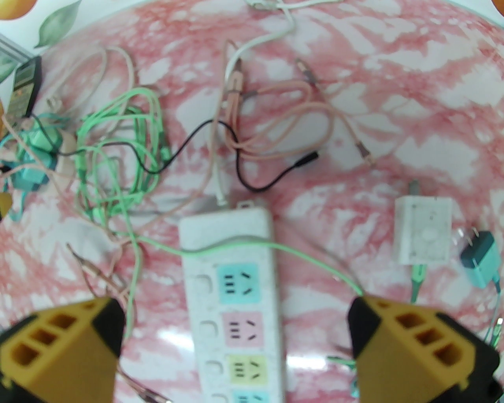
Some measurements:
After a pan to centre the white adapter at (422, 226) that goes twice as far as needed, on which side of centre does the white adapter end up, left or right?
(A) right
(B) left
B
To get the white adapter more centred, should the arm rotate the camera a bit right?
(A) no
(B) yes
B
